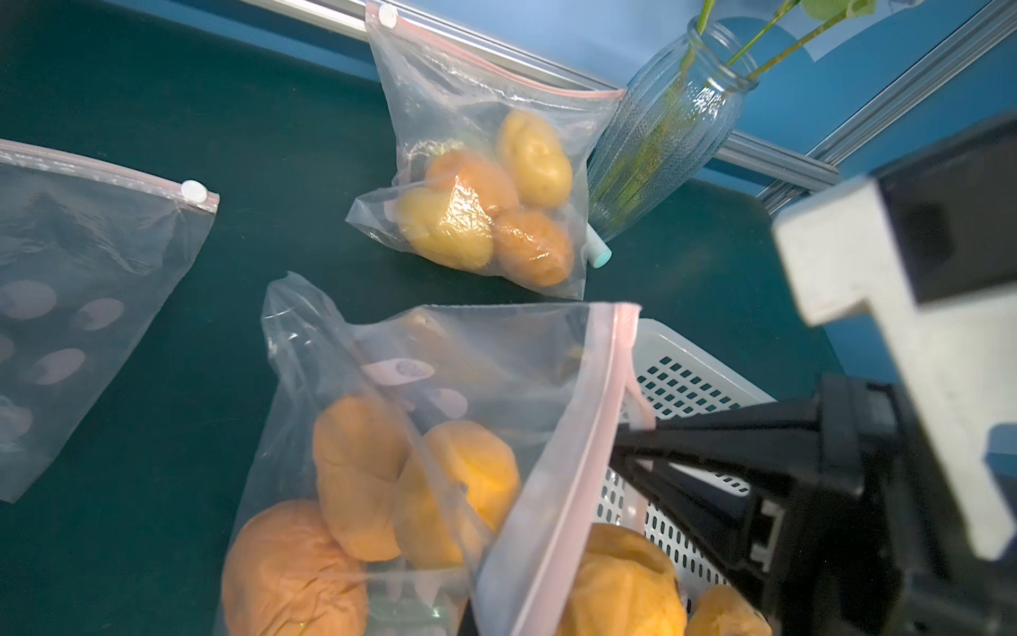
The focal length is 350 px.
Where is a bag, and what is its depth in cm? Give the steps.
Location: (485, 206)
Edges: (442, 264), (498, 67)
Size in pixels = √((498 − 442)² + (264 − 67)²) = 205 px
Real size ≈ 17.3 cm
Distance = focal length × real size / size in pixels = 350 × 17.3 / 205 = 29.5 cm
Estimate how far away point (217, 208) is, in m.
0.274
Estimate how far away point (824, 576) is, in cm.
10.0
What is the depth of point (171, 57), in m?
0.303
